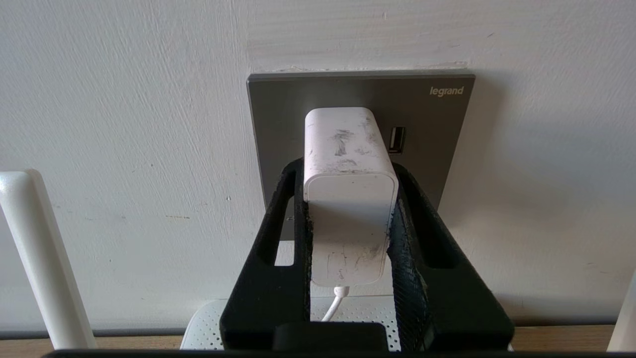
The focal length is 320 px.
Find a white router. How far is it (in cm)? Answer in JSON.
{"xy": [348, 313], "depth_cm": 21.0}
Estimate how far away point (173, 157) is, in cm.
16.2
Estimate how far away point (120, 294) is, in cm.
23.1
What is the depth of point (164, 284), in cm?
22.3
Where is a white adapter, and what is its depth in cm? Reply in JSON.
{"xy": [348, 199], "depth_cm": 10.4}
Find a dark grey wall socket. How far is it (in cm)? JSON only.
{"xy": [427, 114], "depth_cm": 13.7}
